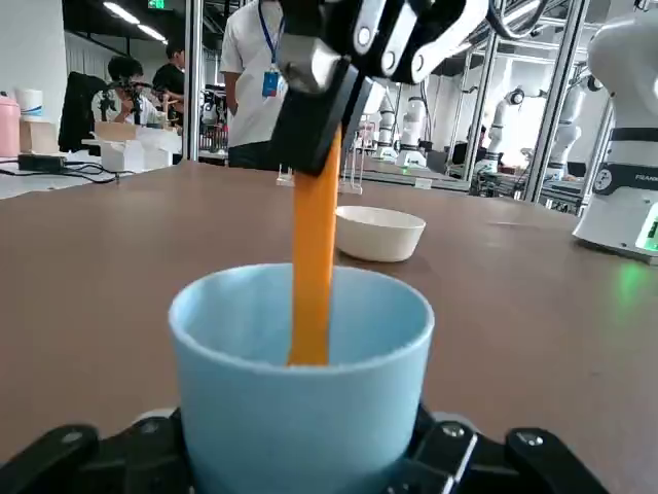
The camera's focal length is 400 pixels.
> checking depth order, the blue cup @ column 299, row 381 or the brush @ column 315, row 262 nearer the camera? Reply in plain English.
The blue cup is closer.
> Depth estimate for the point at column 370, row 409, please. Reply in plain English.
The point at column 370, row 409 sits about 8.0 cm away.
> Which is closer to where the photo was taken from, the point at column 504, row 408 or the point at column 182, row 280? Reply in plain English.
The point at column 504, row 408 is closer to the camera.
> In terms of depth, which comes first from the camera: the point at column 543, row 259 or the point at column 370, row 274? Reply in plain English.
The point at column 370, row 274 is the nearer one.
